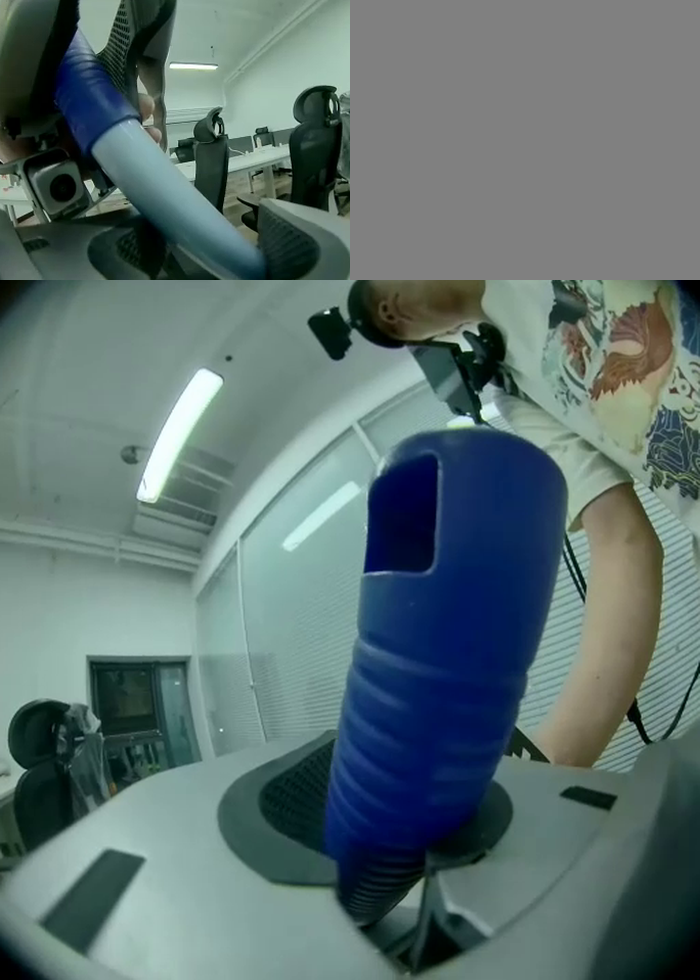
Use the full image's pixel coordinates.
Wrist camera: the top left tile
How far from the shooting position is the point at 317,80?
6.263 feet

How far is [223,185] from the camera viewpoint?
0.674m

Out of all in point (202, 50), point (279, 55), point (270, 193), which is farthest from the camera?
point (202, 50)

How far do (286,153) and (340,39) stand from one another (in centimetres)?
225.8

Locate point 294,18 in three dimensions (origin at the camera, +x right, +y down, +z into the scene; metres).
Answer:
(2.104, -2.283, 1.748)

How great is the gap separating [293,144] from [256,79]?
389.8cm

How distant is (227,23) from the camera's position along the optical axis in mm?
2901

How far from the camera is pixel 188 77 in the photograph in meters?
5.094

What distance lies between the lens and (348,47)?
1.181 metres

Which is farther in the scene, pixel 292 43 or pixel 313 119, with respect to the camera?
pixel 292 43

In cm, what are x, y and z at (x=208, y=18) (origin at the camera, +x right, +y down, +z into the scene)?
(61.1, -272.3, 276.9)

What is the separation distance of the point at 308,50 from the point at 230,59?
8.966 feet

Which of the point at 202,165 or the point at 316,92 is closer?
the point at 316,92

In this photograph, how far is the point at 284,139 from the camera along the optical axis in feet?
7.140

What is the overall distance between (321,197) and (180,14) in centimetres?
377.7

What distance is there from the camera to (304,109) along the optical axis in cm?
56.6

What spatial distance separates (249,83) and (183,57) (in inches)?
85.03

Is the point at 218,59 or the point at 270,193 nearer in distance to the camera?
the point at 270,193

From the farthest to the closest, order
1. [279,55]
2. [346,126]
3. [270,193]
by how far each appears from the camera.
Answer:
[279,55] → [270,193] → [346,126]

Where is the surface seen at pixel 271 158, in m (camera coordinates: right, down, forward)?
(1.070, 0.225, 1.506)

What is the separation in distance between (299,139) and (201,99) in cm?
489.9

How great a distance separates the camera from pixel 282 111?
290.2cm

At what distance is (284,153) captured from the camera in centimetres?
159.4
